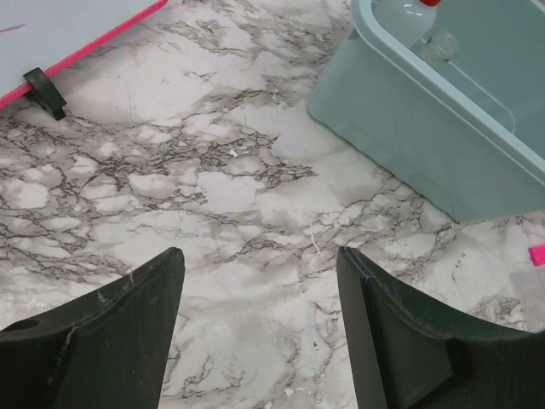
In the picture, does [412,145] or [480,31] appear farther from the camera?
[480,31]

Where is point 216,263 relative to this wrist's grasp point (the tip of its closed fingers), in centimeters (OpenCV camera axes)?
(-4.5, 3.1, 17.5)

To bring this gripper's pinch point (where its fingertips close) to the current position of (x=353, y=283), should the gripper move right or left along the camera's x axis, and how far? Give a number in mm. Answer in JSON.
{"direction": "right", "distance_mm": 30}

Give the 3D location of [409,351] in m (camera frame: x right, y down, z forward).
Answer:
(0.027, 0.029, 0.071)

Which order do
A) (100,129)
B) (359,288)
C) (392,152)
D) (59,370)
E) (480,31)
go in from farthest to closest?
1. (480,31)
2. (392,152)
3. (100,129)
4. (359,288)
5. (59,370)

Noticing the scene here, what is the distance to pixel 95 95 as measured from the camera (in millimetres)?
330

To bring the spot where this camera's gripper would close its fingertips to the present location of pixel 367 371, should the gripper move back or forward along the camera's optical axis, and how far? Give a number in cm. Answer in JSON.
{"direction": "back", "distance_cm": 4.7}

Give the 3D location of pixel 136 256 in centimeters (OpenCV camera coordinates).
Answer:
(-11.1, 4.2, 30.2)

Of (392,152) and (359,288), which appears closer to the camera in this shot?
(359,288)

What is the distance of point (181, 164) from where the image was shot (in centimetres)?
34.0

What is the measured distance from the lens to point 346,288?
13.2 cm

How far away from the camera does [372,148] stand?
40.0 cm

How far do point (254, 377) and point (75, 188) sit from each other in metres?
0.214

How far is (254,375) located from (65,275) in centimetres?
17.0

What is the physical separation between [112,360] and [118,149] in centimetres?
27.2

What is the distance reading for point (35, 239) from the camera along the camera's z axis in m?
0.280

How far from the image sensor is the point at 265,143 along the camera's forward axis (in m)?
0.379

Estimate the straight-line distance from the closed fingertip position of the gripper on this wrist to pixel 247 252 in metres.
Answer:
0.191

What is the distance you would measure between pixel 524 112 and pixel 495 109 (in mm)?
34

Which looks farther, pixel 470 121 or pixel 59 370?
pixel 470 121

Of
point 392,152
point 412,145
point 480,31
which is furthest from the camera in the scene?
point 480,31

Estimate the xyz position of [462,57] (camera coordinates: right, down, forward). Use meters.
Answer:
(0.239, -0.184, 0.455)

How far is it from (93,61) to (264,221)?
0.704ft

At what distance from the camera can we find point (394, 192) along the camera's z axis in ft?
1.388

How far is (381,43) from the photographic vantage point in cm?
27.0

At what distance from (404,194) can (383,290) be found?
35.7 cm

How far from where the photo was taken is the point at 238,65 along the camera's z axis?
0.397m
